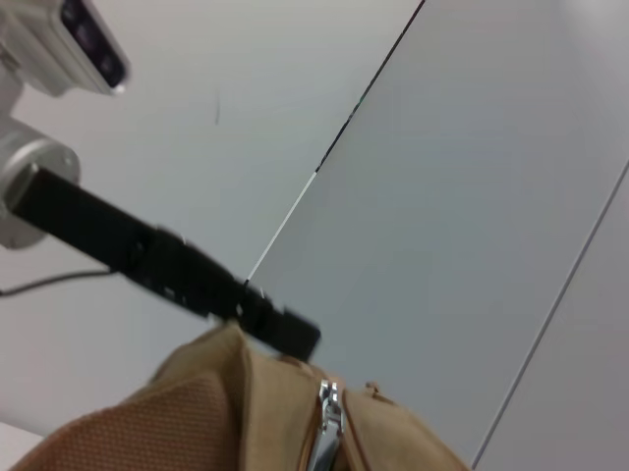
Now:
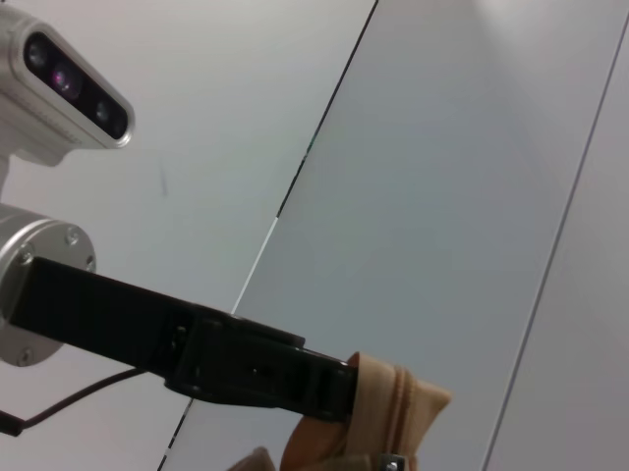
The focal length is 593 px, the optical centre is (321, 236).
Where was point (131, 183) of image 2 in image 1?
[186, 107]
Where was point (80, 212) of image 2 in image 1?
[135, 129]
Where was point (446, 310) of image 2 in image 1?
[482, 266]
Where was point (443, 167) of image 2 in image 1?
[498, 125]
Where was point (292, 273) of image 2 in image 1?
[331, 216]
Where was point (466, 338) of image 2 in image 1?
[498, 294]
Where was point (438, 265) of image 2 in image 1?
[480, 222]
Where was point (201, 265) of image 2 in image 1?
[244, 197]
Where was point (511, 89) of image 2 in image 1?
[580, 53]
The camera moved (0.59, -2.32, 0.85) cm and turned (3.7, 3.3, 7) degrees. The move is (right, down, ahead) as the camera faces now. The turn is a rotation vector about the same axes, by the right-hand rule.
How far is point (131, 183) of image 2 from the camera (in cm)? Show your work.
In image 1: (186, 107)
Lens distortion: small
With the camera's turn undone = (186, 107) rotated by (-3.7, -3.3, -7) degrees = (139, 164)
Parallax in y = 164 − 183 = -19 px
Pixels from centre = 164 − 236 = -72 px
Depth = (focal length × move down − pixels from centre × move ahead) / parallax = (593 × (-2.32) − (-72) × 0.85) / (-19) = (-1375.76 − (-61.2)) / (-19) = -1314.56 / (-19) = 69.2 cm
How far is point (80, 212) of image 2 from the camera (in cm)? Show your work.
In image 1: (135, 129)
Lens distortion: small
With the camera's turn undone = (135, 129) rotated by (-3.7, -3.3, -7) degrees = (89, 192)
Parallax in y = 192 − 212 = -20 px
Pixels from centre = 192 − 236 = -44 px
Depth = (focal length × move down − pixels from centre × move ahead) / parallax = (593 × (-2.32) − (-44) × 0.85) / (-20) = (-1375.76 − (-37.4)) / (-20) = -1338.36 / (-20) = 66.9 cm
